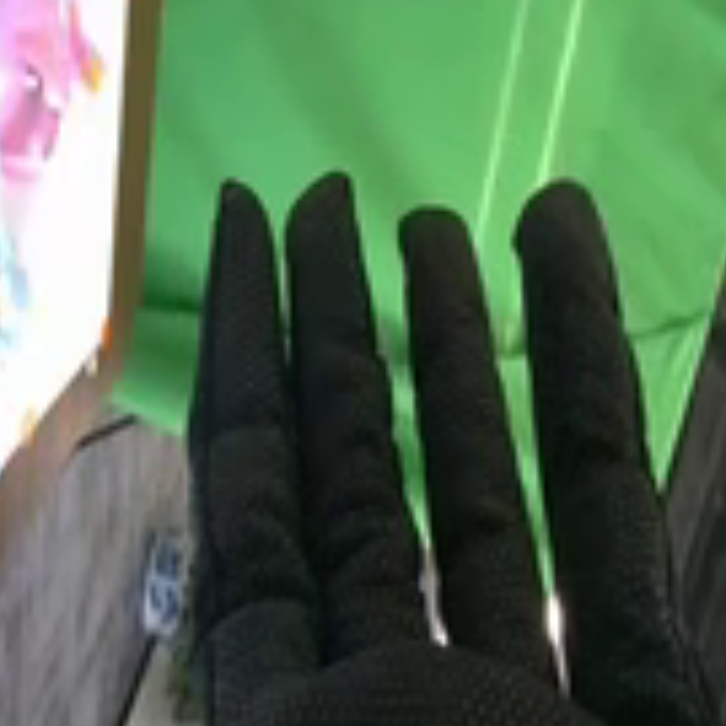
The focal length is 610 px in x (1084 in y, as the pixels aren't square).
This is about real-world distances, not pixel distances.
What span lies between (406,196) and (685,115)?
2.039ft

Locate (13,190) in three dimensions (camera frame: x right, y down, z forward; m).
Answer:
(-0.165, -0.046, 0.313)

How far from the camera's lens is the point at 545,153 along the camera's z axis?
128.9 cm

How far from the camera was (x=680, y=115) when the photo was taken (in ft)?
4.099

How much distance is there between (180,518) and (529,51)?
2931 millimetres

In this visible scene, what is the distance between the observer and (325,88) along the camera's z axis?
136.1 cm

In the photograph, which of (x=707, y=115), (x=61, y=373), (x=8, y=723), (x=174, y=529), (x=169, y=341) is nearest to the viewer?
(x=61, y=373)

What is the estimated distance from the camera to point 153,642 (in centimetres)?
365.5

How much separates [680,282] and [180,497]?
3055 mm

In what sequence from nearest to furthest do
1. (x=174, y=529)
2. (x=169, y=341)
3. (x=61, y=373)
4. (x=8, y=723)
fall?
(x=61, y=373) → (x=169, y=341) → (x=8, y=723) → (x=174, y=529)

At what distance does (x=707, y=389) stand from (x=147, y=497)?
271.8 centimetres

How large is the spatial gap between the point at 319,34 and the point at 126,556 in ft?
7.396

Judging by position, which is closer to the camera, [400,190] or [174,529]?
[400,190]

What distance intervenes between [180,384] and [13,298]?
1.299m

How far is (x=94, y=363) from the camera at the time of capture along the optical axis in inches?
17.26

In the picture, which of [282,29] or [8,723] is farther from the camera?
[8,723]

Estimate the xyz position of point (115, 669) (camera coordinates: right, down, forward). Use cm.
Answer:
(-121.4, 85.9, 316.8)

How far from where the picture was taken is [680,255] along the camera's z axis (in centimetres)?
128.5

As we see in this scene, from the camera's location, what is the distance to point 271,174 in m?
1.409

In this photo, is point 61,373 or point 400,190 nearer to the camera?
point 61,373

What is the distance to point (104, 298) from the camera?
44.0cm

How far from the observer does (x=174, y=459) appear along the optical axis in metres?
3.733

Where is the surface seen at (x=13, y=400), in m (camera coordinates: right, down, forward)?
(-0.182, 0.011, 0.345)
